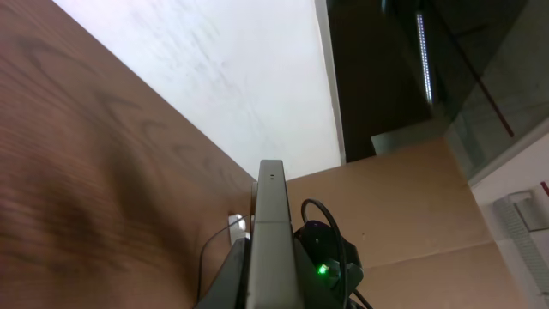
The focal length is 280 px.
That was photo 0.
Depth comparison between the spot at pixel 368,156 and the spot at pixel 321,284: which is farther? spot at pixel 368,156
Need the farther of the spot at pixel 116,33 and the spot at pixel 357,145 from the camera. spot at pixel 357,145
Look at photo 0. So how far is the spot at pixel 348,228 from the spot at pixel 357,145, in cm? 32.1
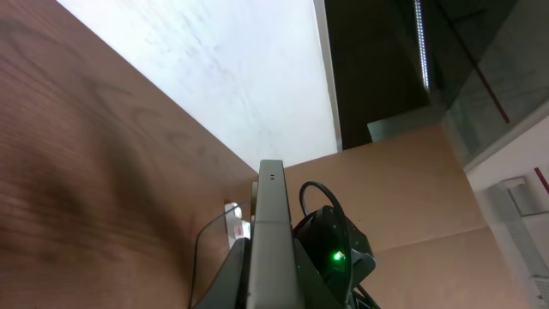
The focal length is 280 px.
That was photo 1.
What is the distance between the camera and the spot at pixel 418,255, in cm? 94.3
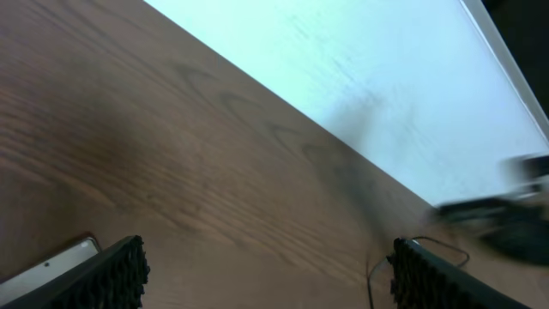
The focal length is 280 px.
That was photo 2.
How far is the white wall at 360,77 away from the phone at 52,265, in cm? 56.3
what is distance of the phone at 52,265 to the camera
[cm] 24.3
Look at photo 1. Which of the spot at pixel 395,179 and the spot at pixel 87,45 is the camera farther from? spot at pixel 395,179
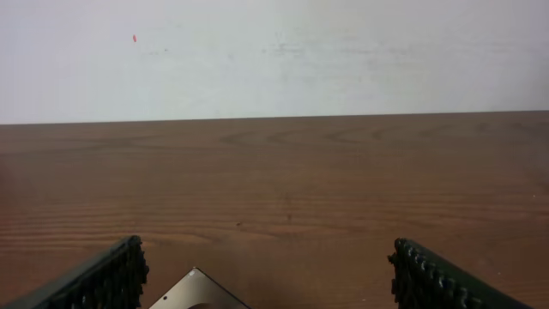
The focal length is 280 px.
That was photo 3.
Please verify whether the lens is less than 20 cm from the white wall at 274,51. no
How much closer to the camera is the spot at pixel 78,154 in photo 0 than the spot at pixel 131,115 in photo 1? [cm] 13.1
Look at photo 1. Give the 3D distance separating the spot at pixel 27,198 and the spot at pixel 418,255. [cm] 103.3
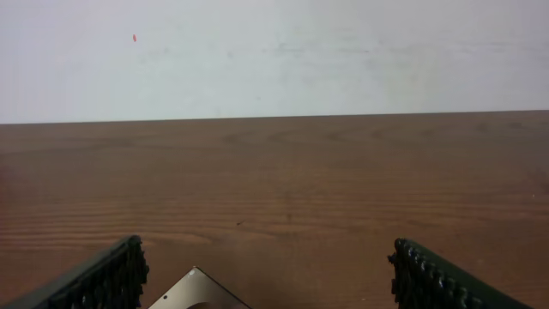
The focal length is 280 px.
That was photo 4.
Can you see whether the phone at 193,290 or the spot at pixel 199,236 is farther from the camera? spot at pixel 199,236
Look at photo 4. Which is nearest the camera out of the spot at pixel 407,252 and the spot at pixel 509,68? spot at pixel 407,252
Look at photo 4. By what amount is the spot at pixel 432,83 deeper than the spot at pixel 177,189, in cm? 23.4
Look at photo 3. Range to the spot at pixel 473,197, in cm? 39.1
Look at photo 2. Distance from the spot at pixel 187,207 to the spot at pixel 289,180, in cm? 21.5
